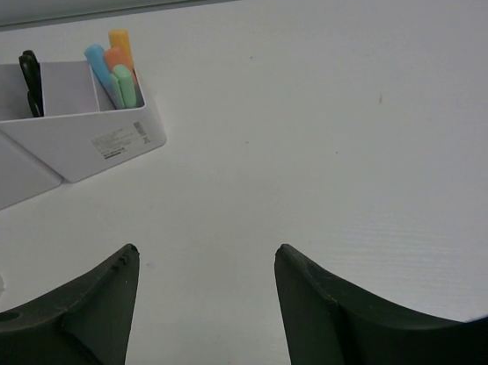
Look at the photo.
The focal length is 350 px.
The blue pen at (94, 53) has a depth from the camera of 39.5 centimetres.
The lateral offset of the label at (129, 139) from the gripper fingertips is 9.4 centimetres to the left.
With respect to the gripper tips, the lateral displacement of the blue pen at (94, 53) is 13.0 centimetres to the left.
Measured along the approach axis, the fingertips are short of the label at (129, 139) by 25.1 centimetres.
